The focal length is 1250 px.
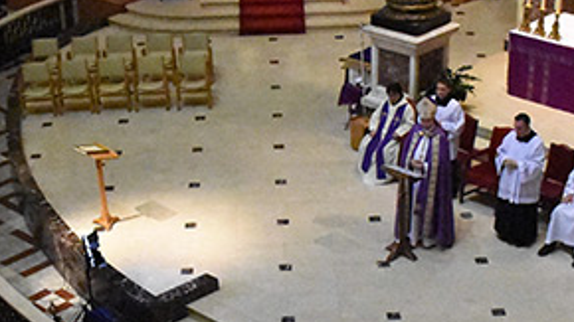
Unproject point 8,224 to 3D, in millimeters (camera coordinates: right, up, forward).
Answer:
(-2593, -590, 11563)

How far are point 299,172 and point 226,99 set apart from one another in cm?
211

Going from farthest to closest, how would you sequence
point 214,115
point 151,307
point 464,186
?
point 214,115
point 464,186
point 151,307

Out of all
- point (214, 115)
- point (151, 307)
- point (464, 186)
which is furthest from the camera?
point (214, 115)

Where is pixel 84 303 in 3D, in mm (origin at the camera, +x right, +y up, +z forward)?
(-1661, -1166, 10137)

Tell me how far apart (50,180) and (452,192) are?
383cm

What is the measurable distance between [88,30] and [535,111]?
5.96 m

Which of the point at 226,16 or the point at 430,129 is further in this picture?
the point at 226,16

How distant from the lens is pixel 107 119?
43.7ft

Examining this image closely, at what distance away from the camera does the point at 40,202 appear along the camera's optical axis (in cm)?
1096

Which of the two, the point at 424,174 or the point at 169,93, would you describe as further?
the point at 169,93

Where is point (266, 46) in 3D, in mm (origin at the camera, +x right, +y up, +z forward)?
(-254, 1392, 15206)

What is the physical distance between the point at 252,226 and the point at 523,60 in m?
3.75

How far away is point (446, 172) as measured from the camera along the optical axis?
10.1 m

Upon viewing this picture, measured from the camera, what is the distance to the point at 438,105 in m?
11.1

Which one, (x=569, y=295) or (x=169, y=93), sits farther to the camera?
(x=169, y=93)

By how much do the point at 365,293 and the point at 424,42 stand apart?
3453mm

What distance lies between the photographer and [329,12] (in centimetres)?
1583

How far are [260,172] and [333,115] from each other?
1563 millimetres

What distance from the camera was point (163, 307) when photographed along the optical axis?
31.2ft

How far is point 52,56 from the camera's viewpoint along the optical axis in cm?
1456

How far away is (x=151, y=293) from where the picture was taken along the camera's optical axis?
9.81m

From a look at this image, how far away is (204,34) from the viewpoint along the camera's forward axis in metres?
14.1
